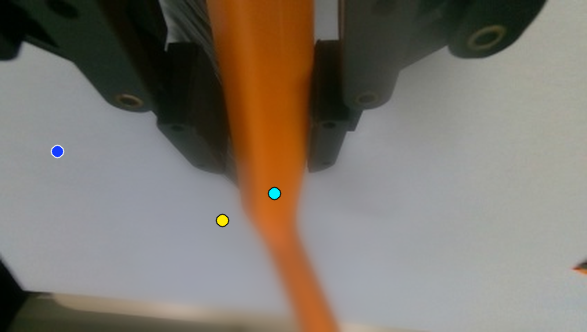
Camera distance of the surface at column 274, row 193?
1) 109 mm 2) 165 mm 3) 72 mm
1
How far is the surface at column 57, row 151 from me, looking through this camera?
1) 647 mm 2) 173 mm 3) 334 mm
2
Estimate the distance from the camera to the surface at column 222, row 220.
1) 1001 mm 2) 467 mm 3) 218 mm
3
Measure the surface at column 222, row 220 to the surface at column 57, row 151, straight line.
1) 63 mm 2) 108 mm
2
